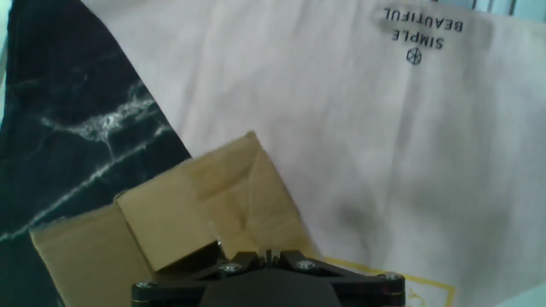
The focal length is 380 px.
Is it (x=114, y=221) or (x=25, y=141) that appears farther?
(x=25, y=141)

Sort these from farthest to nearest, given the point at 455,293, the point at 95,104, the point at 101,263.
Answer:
the point at 95,104 → the point at 455,293 → the point at 101,263

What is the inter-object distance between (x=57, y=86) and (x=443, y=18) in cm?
41.4

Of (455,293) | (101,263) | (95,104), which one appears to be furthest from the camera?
(95,104)

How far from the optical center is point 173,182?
26.1 centimetres

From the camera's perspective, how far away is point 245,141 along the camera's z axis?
258mm

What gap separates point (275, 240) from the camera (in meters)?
0.247

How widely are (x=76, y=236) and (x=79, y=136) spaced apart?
211mm

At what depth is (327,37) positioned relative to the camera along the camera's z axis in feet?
1.333

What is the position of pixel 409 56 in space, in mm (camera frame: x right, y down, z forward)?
(139, -96, 400)

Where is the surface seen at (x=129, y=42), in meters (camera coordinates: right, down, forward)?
(-0.157, -0.115, 0.415)

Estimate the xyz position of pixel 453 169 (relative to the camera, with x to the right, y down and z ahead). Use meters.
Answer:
(0.181, 0.020, 0.393)

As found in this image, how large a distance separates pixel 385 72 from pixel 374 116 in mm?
47

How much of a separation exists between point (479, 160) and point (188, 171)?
0.973 ft

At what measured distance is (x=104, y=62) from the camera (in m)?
0.416

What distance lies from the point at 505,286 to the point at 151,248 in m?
0.344

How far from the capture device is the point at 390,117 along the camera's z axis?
0.399m

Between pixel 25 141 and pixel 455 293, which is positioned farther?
pixel 25 141

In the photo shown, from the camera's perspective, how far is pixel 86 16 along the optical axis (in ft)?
1.309

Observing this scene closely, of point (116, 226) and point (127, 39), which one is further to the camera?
point (127, 39)

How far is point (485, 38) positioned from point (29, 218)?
51.2 centimetres

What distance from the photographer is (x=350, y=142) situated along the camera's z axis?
0.400 meters

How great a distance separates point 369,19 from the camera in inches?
15.94
